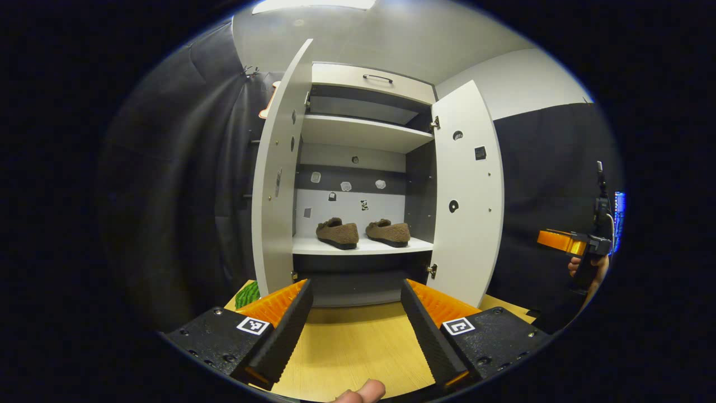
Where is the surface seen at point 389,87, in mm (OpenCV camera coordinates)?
(115, -486, 513)

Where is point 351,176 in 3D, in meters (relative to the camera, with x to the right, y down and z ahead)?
(-0.025, -0.137, 0.749)

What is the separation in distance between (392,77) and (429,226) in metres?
0.66

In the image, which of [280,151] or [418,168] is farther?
[418,168]

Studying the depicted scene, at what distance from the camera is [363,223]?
77.1cm

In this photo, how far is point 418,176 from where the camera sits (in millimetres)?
684

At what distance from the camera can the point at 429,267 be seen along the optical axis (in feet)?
1.75

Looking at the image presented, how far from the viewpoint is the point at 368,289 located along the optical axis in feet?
1.86

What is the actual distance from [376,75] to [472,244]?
716 millimetres

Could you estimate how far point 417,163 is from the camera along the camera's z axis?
69.5 cm

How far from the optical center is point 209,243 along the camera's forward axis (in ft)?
1.77

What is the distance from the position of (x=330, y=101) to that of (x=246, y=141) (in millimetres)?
467

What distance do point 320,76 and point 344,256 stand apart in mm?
802

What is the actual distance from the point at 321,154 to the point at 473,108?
1.968 ft

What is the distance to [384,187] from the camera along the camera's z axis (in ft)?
2.57

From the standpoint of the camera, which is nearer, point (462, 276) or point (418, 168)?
point (462, 276)

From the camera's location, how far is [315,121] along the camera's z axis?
0.51 m

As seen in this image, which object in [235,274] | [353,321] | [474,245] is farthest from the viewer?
[235,274]

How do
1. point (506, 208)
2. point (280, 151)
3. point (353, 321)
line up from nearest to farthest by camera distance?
point (280, 151)
point (353, 321)
point (506, 208)

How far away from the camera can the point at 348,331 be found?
0.43 metres

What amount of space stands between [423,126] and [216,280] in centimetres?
116.1

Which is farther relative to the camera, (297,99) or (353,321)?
(353,321)

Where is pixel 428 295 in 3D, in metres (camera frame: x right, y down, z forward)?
(0.052, 0.075, 0.108)
